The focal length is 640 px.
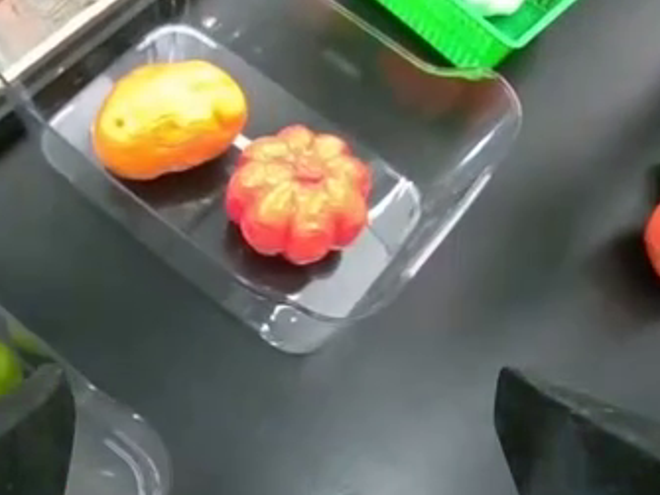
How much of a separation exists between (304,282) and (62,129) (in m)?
0.189

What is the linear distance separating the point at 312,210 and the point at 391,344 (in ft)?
0.332

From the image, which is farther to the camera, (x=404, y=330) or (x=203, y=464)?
(x=404, y=330)

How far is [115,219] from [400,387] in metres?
0.199

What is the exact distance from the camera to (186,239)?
325 mm

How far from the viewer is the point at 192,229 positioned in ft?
1.289

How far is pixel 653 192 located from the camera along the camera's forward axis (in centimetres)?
47.6

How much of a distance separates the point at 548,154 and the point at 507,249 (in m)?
0.084

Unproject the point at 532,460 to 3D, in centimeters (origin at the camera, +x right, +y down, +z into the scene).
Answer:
(3.0, 3.2, 9.9)

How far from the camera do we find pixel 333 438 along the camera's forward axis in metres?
0.360

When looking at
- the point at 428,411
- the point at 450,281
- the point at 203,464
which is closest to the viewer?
the point at 203,464

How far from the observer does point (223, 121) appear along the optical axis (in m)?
0.370

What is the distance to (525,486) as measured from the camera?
102 millimetres

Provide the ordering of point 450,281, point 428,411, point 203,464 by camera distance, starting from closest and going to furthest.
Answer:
point 203,464 → point 428,411 → point 450,281

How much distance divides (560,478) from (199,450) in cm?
28.1

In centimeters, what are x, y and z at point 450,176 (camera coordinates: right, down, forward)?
(7.4, -4.4, 42.3)

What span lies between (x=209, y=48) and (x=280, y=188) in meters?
0.161

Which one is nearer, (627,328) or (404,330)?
(404,330)

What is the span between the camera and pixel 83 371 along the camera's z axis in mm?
346

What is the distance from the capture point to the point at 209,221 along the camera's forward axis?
0.397m

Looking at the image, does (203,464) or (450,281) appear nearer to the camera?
(203,464)

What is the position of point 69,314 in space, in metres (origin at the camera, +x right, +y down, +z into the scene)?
(-0.153, 0.039, 0.357)

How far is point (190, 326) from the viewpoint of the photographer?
36.9cm
